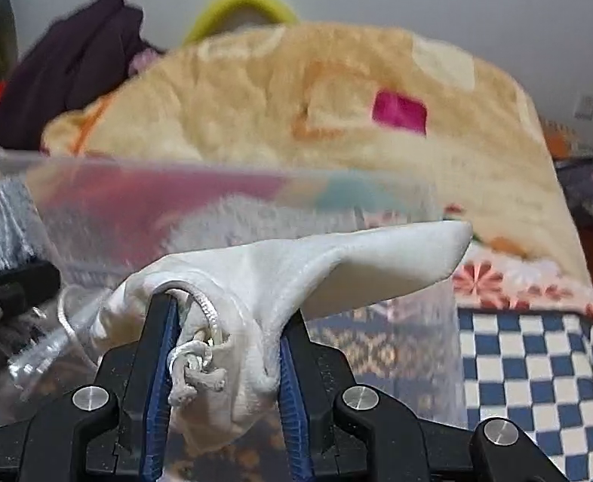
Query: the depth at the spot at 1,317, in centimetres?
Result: The spot at 1,317 sits about 13 cm away.
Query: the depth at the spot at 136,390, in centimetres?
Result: The spot at 136,390 sits about 8 cm away.
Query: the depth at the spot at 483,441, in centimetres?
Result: The spot at 483,441 sits about 7 cm away.
